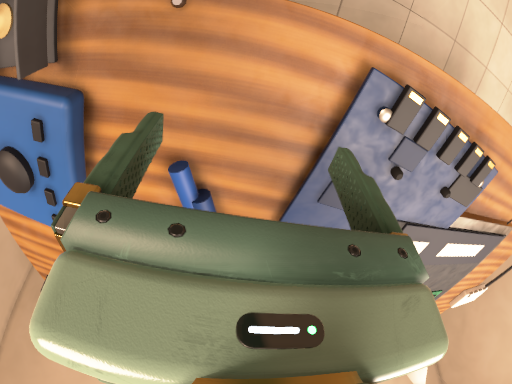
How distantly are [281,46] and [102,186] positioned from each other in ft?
0.72

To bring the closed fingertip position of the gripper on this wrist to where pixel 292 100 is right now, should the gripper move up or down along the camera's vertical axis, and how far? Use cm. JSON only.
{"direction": "up", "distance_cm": 7.1}

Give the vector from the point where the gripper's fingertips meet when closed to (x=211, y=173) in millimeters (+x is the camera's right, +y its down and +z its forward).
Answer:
(-57, 7, 174)

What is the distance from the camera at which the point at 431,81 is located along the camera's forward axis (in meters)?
0.23

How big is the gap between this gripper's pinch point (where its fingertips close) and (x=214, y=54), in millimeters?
139

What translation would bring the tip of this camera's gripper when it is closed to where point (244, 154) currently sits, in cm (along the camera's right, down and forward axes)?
(-1.2, -1.6, 15.6)

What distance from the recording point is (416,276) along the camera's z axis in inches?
2.52

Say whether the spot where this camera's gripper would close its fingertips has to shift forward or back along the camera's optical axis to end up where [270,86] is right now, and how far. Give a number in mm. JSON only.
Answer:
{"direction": "forward", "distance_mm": 100}

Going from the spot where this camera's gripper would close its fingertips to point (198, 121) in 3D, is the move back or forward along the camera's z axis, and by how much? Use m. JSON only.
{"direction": "forward", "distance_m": 0.124}

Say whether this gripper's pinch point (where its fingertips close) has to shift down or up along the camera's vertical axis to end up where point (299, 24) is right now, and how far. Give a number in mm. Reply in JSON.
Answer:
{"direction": "up", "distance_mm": 137}

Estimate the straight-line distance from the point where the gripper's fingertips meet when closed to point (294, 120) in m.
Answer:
0.14

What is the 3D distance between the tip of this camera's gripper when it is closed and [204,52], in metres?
0.14

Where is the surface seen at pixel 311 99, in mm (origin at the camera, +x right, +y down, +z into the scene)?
(63, -104, 259)

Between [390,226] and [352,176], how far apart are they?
0.130ft

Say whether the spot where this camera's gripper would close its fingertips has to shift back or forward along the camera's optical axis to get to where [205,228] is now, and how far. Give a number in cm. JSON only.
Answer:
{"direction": "back", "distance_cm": 8.7}

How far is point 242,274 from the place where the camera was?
2.14 inches

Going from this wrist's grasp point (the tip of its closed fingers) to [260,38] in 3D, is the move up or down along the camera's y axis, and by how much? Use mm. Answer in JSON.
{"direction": "up", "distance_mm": 123}

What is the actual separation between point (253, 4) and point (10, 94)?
30.7 centimetres

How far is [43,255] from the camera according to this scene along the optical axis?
47.4cm

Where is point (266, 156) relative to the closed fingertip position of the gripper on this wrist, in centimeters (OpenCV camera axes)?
(1.6, -1.4, 15.9)
